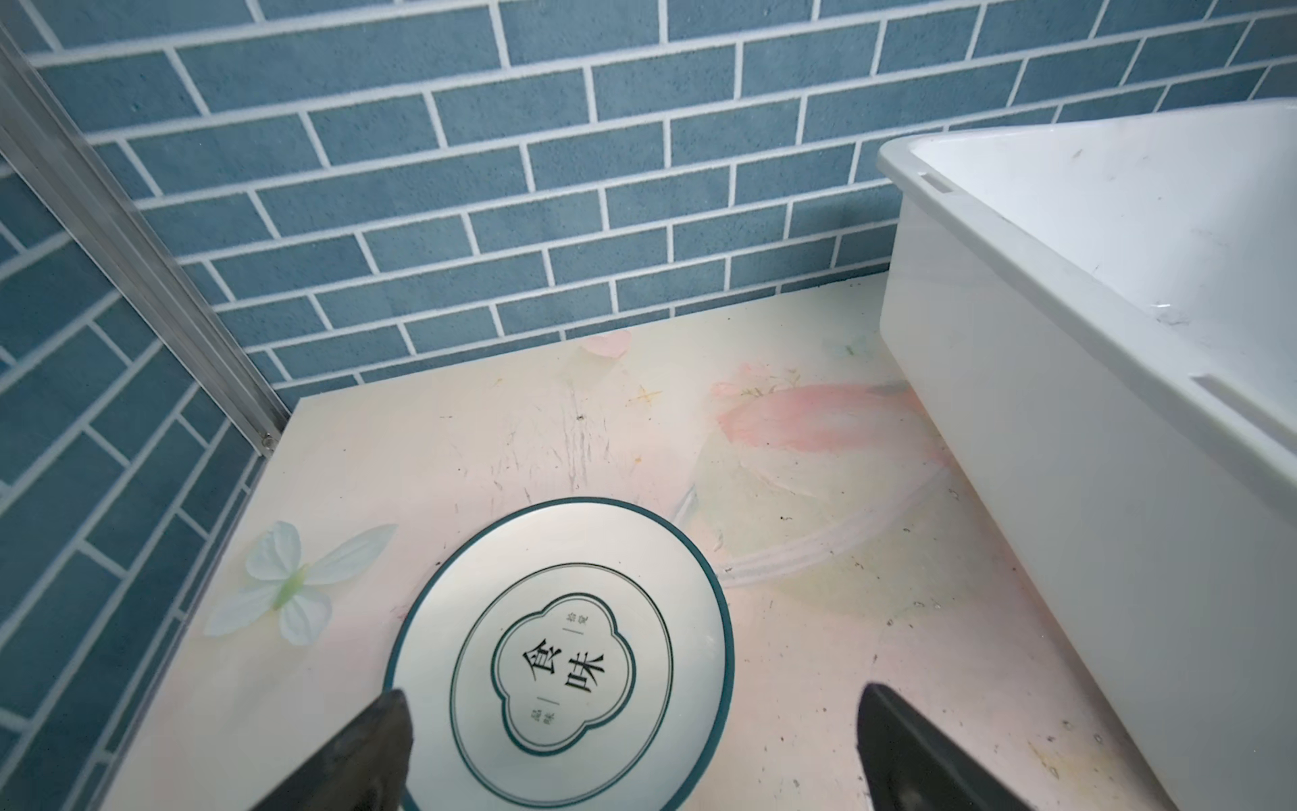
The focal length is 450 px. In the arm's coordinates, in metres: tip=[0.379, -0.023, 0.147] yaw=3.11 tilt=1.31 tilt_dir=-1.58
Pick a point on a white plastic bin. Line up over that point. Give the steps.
White plastic bin: at (1091, 299)
Where the gripper would land: below the image
Offset right in the image ≈ 0.182 m
Offset up in the image ≈ 0.127 m
Image right, in the arm's axes = (cos(yaw), sin(yaw)) = (cos(3.11), sin(3.11)) = (-1.000, 0.032)
Image up, in the arm's axes = (-sin(yaw), cos(yaw)) = (-0.032, -1.000)
Move = offset right × image right + offset up × image up = 0.182 × (-1.000, 0.032) + 0.127 × (-0.032, -1.000) = (-0.186, -0.121) m
New position = tip + move = (0.379, -0.023) + (-0.186, -0.121) = (0.193, -0.144) m
Distance to move = √((-0.186)² + (-0.121)²) = 0.222 m
Lined up to begin with (within 0.02 m)? 0.222 ≥ 0.02, so no
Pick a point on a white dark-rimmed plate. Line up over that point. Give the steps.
White dark-rimmed plate: at (561, 666)
Where the gripper would land: below the image
Offset right in the image ≈ -0.045 m
Offset up in the image ≈ 0.074 m
Image right, in the arm's axes = (cos(yaw), sin(yaw)) = (cos(3.11), sin(3.11)) = (-1.000, 0.032)
Image up, in the arm's axes = (-sin(yaw), cos(yaw)) = (-0.032, -1.000)
Move = offset right × image right + offset up × image up = -0.045 × (-1.000, 0.032) + 0.074 × (-0.032, -1.000) = (0.043, -0.075) m
New position = tip + move = (0.379, -0.023) + (0.043, -0.075) = (0.422, -0.098) m
Distance to move = √(0.043² + (-0.075)²) = 0.086 m
Lined up to begin with (within 0.02 m)? 0.086 ≥ 0.02, so no
